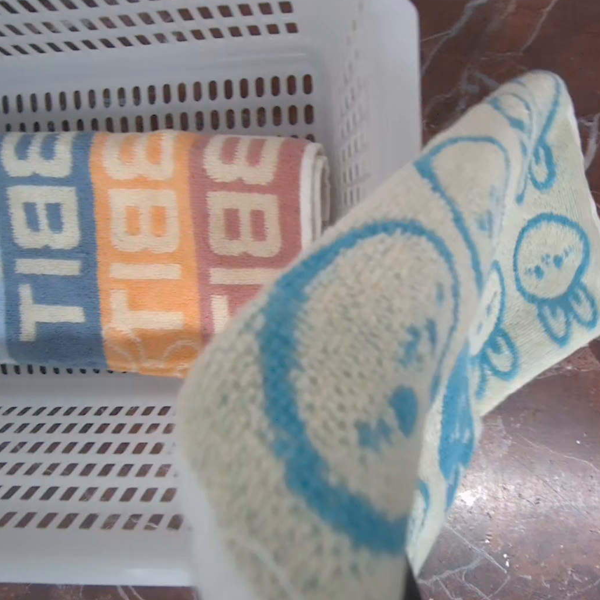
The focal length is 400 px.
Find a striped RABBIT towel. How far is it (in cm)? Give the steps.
Location: (96, 242)
Edges: (99, 133), (99, 367)
Size in the image = 367 − 133 = 234 px
Physical size ≈ 12.5 cm
Distance from the camera = focal length × physical size / size in the image = 400 × 12.5 / 234 = 21.4 cm
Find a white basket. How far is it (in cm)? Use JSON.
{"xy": [376, 47], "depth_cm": 13.4}
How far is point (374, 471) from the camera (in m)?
0.061
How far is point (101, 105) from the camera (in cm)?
24.0
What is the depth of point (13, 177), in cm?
22.2
